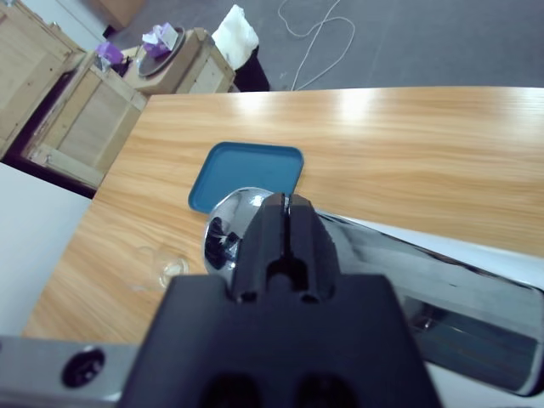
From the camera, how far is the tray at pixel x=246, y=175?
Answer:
Roughly 0.499 m from the viewpoint.
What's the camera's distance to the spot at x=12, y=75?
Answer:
It's about 0.750 m away.
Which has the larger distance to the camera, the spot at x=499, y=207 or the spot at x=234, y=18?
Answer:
The spot at x=234, y=18 lies farther out.
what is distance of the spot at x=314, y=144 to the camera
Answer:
0.463 m or so.
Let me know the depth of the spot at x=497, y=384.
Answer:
The depth is 0.109 m.
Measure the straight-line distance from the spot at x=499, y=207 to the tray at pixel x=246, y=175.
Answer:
Just about 0.396 m.
